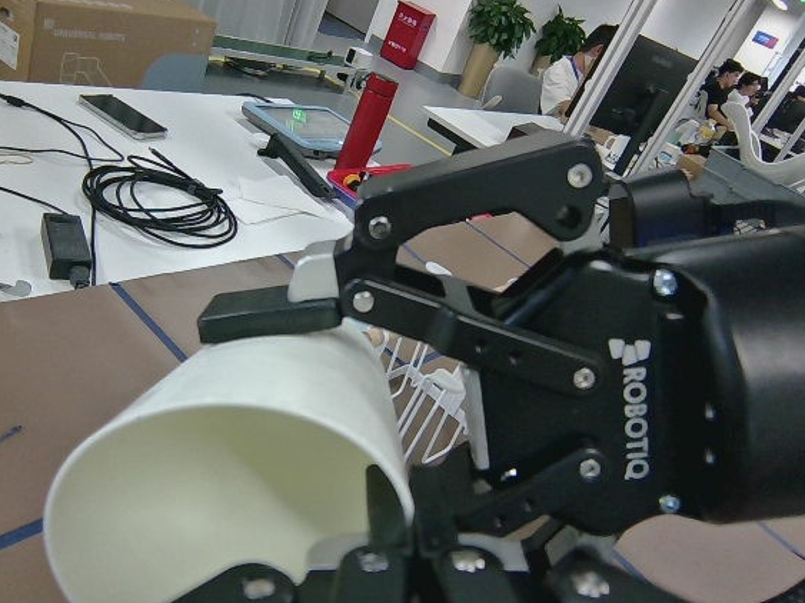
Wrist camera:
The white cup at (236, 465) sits 64 millimeters from the gripper's fingertips.
